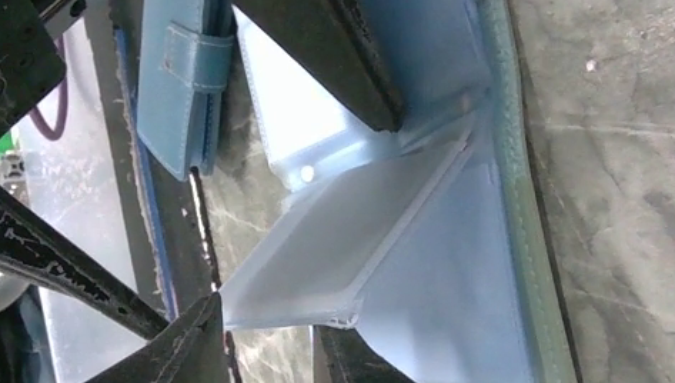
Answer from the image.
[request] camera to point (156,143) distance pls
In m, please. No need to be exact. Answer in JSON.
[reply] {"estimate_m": 0.28}
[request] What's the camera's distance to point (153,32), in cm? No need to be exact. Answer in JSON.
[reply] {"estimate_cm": 27}
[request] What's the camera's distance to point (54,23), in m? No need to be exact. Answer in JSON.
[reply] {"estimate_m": 0.16}
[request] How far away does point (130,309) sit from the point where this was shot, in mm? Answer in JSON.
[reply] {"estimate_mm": 135}
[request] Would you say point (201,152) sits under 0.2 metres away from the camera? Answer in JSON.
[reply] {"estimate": false}
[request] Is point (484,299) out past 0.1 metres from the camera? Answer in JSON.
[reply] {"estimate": true}
